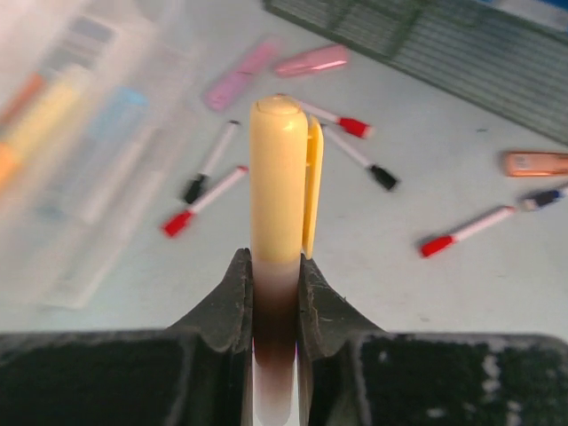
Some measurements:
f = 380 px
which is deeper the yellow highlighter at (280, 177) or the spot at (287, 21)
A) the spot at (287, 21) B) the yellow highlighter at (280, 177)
A
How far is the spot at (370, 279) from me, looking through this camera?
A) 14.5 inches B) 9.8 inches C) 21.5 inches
A
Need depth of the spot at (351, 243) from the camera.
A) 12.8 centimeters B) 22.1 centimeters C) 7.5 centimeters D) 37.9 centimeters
D
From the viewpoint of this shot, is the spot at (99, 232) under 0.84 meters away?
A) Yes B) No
A
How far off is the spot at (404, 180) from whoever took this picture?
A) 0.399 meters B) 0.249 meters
A
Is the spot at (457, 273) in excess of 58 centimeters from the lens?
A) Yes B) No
B
